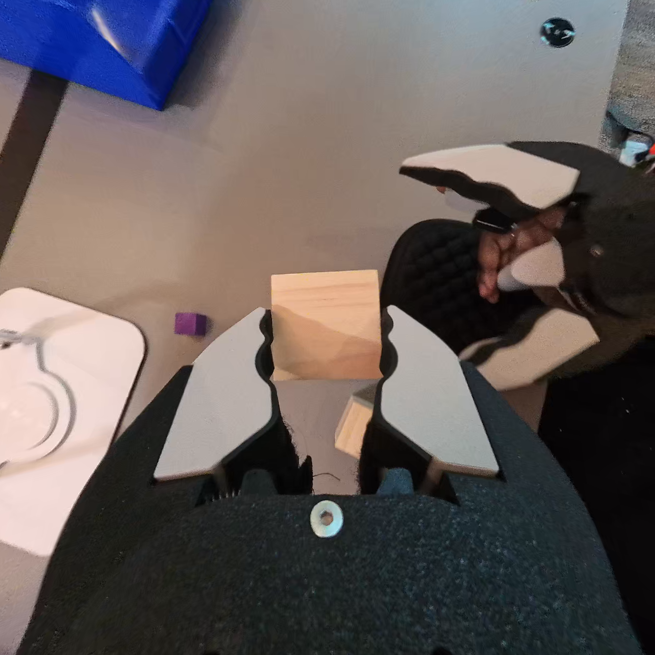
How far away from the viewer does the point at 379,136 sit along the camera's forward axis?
0.943 feet

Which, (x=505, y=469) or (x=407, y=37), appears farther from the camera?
(x=407, y=37)

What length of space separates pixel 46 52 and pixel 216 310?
11.81 inches

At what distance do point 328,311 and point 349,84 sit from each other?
11.96 inches

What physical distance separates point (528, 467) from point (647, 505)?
30.6 centimetres

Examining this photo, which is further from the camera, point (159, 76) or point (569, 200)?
point (159, 76)

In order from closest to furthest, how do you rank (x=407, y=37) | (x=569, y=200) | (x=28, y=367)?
(x=569, y=200) < (x=28, y=367) < (x=407, y=37)

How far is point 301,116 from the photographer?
29.3 centimetres

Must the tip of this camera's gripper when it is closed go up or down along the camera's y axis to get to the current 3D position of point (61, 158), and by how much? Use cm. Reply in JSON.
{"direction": "up", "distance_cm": 17.5}

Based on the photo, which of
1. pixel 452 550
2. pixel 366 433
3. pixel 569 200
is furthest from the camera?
pixel 366 433

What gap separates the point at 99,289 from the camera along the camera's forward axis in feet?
0.93

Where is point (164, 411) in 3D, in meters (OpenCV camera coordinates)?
(-0.045, 0.023, 0.076)

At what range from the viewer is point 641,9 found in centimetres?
107.4

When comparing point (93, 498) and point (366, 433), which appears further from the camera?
point (366, 433)

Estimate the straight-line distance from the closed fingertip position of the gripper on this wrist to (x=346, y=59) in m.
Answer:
0.32

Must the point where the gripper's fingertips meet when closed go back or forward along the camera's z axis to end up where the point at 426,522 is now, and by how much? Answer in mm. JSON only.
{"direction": "back", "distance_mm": 95}

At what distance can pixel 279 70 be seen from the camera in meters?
0.30

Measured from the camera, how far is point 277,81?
0.30 m

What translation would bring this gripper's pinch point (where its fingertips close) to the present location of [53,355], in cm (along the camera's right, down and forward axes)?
(-27.2, 3.6, 12.9)

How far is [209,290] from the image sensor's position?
10.96 inches

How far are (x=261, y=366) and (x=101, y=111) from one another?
39.7cm

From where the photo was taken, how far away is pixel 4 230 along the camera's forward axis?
292 mm

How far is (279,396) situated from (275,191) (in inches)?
8.24

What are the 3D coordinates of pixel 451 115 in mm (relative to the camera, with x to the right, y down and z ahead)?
(129, -221, 286)

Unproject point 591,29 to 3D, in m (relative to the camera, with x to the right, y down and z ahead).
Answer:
(0.276, -0.312, 0.288)

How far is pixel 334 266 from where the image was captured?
0.28 m

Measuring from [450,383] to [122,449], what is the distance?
0.09 m
